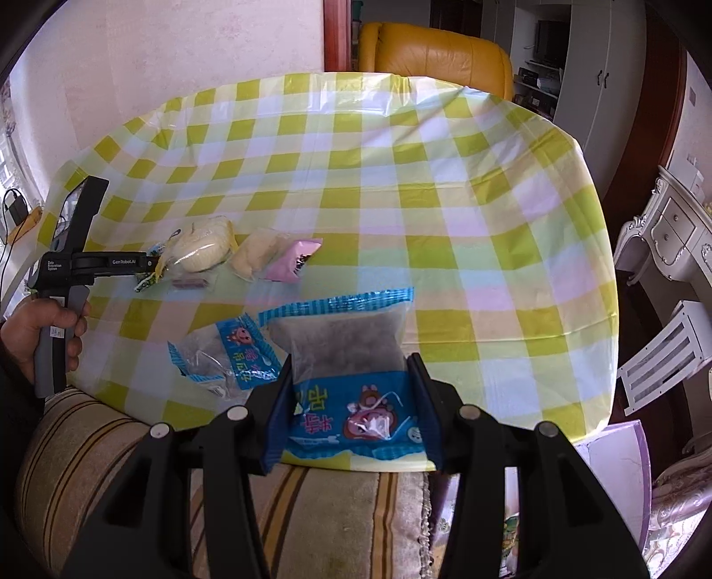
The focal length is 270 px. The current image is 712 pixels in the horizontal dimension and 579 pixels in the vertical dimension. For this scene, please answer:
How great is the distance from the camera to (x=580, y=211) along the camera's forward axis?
222 millimetres

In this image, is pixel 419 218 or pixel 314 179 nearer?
pixel 419 218

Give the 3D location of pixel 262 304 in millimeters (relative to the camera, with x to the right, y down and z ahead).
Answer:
(-91, 11, 260)

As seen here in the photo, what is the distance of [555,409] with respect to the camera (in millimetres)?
185

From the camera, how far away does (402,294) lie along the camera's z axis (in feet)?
0.45

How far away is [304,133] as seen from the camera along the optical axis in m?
0.46

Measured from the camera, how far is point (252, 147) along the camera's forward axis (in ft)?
1.50

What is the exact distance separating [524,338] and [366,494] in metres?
0.20

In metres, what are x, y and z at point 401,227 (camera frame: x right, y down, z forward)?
(0.058, -0.082, 0.333)

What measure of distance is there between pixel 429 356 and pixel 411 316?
0.04 meters

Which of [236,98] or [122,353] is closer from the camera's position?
[122,353]

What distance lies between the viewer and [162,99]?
0.55 m

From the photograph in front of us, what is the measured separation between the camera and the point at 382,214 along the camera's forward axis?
0.35m

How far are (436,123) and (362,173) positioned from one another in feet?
0.61

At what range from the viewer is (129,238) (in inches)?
13.48

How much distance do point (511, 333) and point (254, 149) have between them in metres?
0.52

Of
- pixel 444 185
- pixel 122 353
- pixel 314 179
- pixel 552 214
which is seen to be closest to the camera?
pixel 122 353

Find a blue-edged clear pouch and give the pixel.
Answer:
[352, 379]
